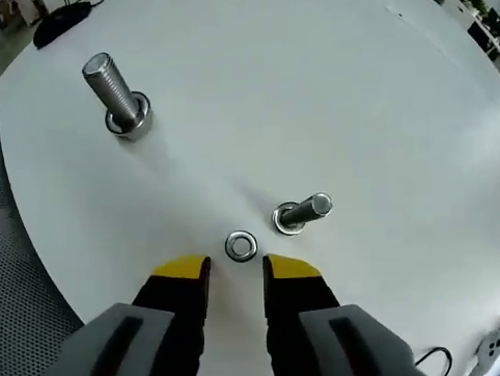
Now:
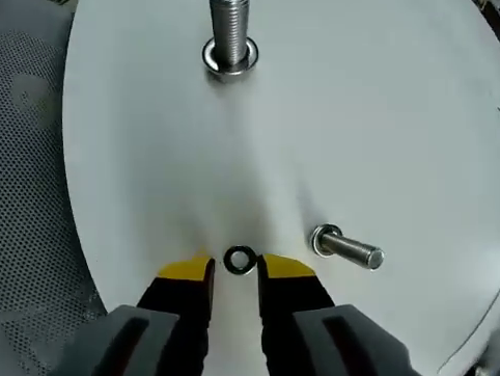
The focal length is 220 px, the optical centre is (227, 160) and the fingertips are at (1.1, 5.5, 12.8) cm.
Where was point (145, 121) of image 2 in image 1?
[89, 201]
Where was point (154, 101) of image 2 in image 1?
[88, 182]
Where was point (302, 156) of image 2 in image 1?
[226, 160]
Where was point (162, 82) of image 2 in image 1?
[88, 163]
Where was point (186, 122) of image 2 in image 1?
[120, 186]
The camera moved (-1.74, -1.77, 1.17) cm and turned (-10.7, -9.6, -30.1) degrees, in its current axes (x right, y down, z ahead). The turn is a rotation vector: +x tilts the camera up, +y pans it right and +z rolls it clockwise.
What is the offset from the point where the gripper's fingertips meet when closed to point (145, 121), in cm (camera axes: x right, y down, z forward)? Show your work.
Same point in image 1: (89, 201)
Lens distortion: too large to triangulate
Depth by eye ~ 14.0 cm
Right of the camera ~ -5.5 cm
Down from the camera ~ -2.7 cm
From the fingertips = (right, down, depth) - fingertips = (-5.5, -2.7, 14.0) - (1.1, 5.5, 12.8) = (-6.6, -8.2, 1.2) cm
Between the fingers? no
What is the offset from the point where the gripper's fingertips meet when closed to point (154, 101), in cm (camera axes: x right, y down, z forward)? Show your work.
Same point in image 1: (88, 182)
Lens distortion: too large to triangulate
Depth by eye ~ 14.3 cm
Right of the camera ~ -5.1 cm
Down from the camera ~ -4.1 cm
From the fingertips = (right, down, depth) - fingertips = (-5.1, -4.1, 14.3) - (1.1, 5.5, 12.8) = (-6.2, -9.6, 1.5) cm
Between the fingers? no
